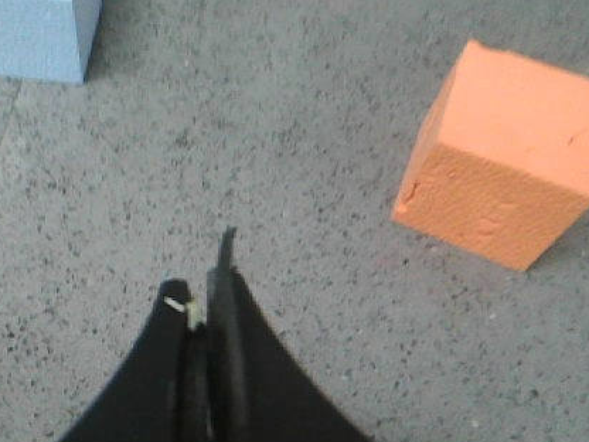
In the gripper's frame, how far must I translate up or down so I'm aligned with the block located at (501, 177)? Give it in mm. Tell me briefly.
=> Move the gripper 29 millimeters down.
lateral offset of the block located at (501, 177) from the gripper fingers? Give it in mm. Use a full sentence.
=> The horizontal offset in the image from the tool tip to the block located at (501, 177) is 110 millimeters to the right.
